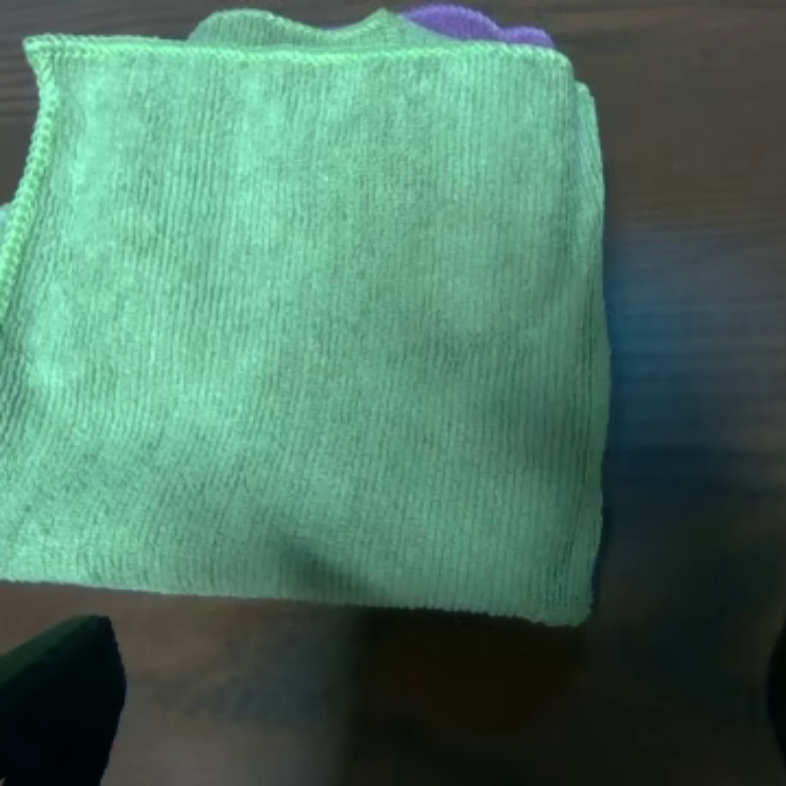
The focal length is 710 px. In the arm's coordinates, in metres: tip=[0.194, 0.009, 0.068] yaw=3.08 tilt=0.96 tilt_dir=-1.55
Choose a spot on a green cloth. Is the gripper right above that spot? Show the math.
Green cloth: at (278, 405)
Going straight down, the gripper lands at: (468, 703)
Gap right in the picture ≈ -0.038 m
Gap up in the picture ≈ 0.057 m
Picture right, in the arm's axes = (cos(yaw), sin(yaw)) = (cos(3.08), sin(3.08)) = (-0.998, 0.062)
Picture up, in the arm's axes = (-sin(yaw), cos(yaw)) = (-0.062, -0.998)
Move = gap right × picture right + gap up × picture up = -0.038 × (-0.998, 0.062) + 0.057 × (-0.062, -0.998) = (0.034, -0.059) m
Target = tip + move = (0.194, 0.009) + (0.034, -0.059) = (0.228, -0.050) m
Distance to move = √(0.034² + (-0.059)²) = 0.068 m
Lined up (within 0.02 m)? 0.068 ≥ 0.02, so no
